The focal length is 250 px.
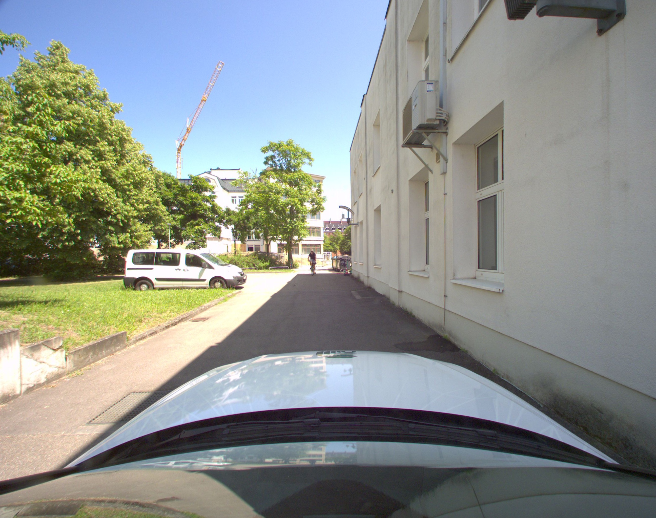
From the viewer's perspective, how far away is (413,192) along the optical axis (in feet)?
20.4

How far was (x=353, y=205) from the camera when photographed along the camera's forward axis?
16.0 metres

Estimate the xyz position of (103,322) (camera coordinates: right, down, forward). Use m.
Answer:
(-4.58, 1.29, 4.90)

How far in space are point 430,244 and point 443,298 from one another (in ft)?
3.63

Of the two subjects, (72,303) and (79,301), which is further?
(79,301)

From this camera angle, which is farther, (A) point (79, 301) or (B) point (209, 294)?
(B) point (209, 294)

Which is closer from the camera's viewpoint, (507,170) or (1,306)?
(507,170)

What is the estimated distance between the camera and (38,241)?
47.8ft

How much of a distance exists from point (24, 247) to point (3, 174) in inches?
538

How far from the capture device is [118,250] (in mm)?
15500

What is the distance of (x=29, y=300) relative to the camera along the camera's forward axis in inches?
226

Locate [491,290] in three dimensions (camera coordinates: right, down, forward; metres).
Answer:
(2.00, 0.41, 3.09)

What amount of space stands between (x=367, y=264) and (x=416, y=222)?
5.25m

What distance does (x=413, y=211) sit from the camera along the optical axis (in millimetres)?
6215

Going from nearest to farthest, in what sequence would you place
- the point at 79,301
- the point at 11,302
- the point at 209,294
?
the point at 11,302 < the point at 79,301 < the point at 209,294

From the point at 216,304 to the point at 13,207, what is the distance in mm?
4753

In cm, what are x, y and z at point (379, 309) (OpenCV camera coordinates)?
(126, 139, 664)

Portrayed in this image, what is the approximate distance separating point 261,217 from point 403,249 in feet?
74.6

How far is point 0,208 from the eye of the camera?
435 cm

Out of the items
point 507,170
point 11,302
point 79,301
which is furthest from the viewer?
point 79,301

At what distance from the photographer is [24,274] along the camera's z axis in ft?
70.2

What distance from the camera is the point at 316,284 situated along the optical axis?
506 inches

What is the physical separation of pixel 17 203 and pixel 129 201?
1399 centimetres
